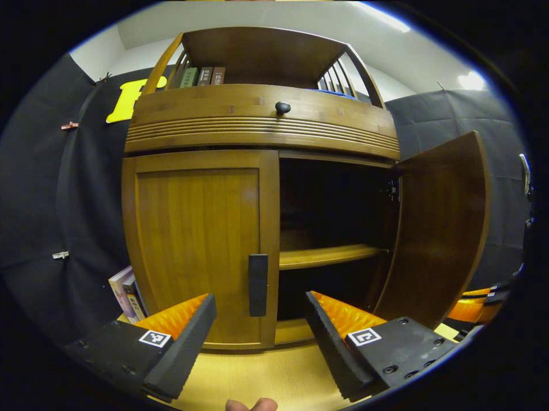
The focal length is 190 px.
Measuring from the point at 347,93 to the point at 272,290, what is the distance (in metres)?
0.710

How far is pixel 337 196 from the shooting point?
2.035 ft

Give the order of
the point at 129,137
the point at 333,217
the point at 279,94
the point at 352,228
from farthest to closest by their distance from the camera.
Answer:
the point at 333,217
the point at 352,228
the point at 279,94
the point at 129,137

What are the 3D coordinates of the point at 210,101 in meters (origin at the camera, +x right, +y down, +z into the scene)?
(-0.112, -0.219, 0.269)

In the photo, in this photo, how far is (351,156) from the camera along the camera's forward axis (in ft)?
1.083

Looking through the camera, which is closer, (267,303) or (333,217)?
(267,303)

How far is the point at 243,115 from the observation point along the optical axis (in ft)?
0.923

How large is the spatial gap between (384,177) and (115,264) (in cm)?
108.9

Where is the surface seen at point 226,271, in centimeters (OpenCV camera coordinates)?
(-8.3, 13.4, 29.8)

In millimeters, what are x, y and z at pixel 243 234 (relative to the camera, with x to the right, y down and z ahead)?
(-52, 56, 300)

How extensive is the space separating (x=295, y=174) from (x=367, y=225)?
0.353 metres

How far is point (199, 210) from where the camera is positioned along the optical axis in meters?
0.281

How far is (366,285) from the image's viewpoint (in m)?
0.427

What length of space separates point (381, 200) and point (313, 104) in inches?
11.34

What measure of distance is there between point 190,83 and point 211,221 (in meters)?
0.558

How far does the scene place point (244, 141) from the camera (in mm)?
282

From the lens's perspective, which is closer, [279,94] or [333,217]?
[279,94]

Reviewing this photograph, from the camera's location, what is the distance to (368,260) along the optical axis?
43.9cm

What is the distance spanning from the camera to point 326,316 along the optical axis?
9.9 cm

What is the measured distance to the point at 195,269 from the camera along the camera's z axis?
0.286 m

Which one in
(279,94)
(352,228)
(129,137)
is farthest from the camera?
(352,228)

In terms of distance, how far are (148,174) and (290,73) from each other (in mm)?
797
